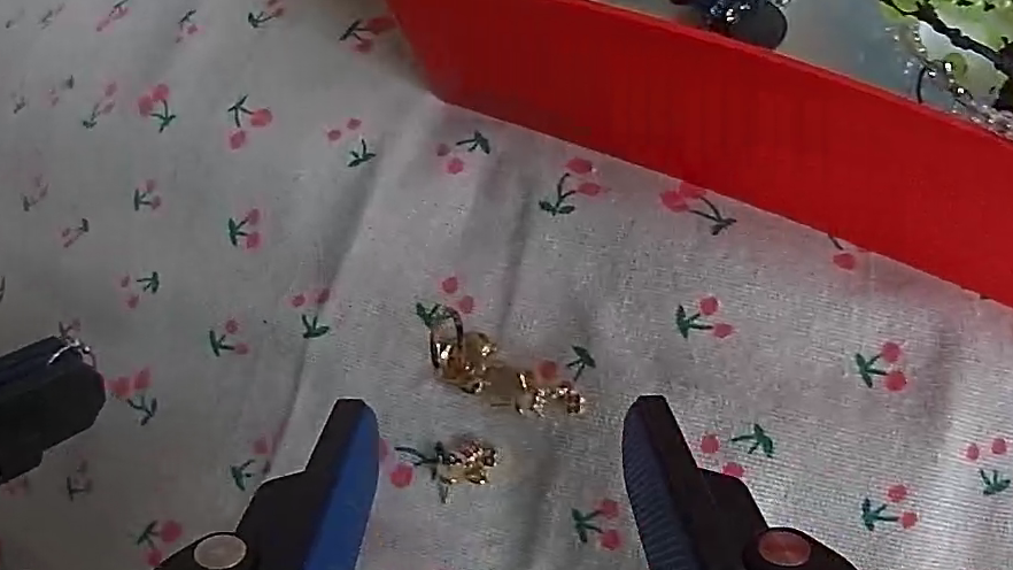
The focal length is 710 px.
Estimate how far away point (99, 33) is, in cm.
22.3
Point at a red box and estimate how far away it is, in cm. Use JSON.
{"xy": [816, 146], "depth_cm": 11.8}
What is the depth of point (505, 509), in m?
0.139
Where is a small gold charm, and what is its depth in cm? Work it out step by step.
Position in the image: (471, 363)
Edges: (429, 334), (547, 406)
Size in the image = sqrt((547 - 429)**2 + (406 - 334)**2) = 138 px
Physical size ~ 3.1 cm
Distance = focal length * physical size / size in the image = 710 * 3.1 / 138 = 15.9 cm
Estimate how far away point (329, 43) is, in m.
0.194
